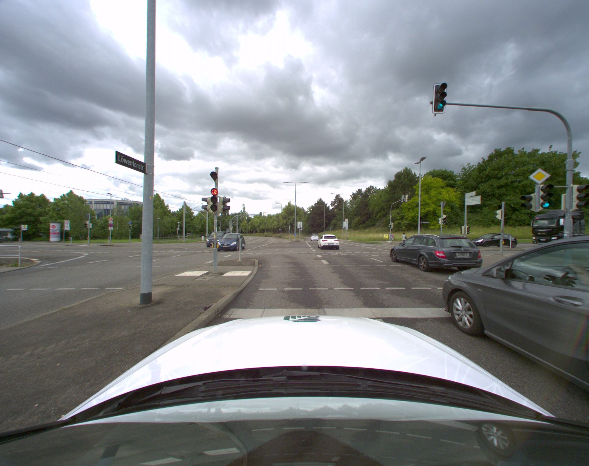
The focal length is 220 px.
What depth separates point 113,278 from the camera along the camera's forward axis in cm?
759

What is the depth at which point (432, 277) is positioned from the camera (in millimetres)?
7479

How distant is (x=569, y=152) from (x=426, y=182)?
44117mm

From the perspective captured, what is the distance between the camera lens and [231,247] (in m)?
19.5

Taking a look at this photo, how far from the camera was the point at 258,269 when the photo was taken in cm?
938

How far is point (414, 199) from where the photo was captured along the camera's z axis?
47.8 m

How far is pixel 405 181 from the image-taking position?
50.5 meters

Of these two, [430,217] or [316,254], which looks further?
[430,217]

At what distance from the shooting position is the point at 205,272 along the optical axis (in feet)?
27.7

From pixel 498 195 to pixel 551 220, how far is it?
79.8ft

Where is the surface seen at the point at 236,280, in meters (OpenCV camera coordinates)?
(-1.96, 1.53, 7.01)

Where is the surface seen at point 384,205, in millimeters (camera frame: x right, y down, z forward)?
(22467, -6851, 57905)

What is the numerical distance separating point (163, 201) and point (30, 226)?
27.9m

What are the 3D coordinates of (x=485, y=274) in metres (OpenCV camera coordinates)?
(2.63, 0.59, 3.09)

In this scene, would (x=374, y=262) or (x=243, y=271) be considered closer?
(x=243, y=271)

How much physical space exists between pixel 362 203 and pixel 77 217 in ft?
230

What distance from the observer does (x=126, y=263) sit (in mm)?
11770

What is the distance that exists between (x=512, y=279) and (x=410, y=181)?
5537 cm

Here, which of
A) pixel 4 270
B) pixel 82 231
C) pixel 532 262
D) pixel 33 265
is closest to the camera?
pixel 532 262

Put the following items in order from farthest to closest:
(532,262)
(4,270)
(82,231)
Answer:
(82,231) → (4,270) → (532,262)

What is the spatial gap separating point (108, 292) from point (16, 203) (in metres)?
76.1

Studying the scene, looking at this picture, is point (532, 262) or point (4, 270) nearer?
point (532, 262)

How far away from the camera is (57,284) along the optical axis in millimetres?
6701
